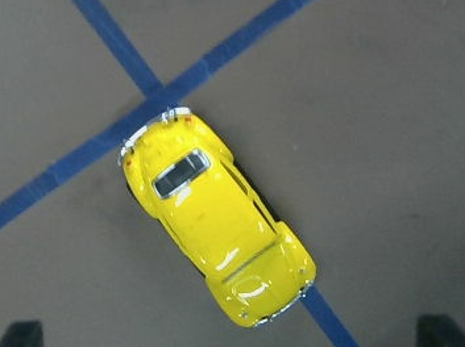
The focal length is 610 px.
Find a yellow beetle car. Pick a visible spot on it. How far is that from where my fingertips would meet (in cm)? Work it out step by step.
Where the fingertips would meet: at (227, 336), depth ~ 16.0 cm
Yellow beetle car: at (185, 178), depth ~ 26.1 cm
Forward = object depth - fingertip depth = 26.1 - 16.0 = 10.1 cm
Right of the fingertips ~ -1.1 cm
Down from the fingertips ~ -3.0 cm
Total distance = sqrt(forward**2 + right**2 + down**2) = sqrt(10.1**2 + (-1.1)**2 + (-3.0)**2) = 10.6 cm
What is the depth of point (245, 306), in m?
0.277
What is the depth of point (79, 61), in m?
0.281
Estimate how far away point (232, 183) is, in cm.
26.2
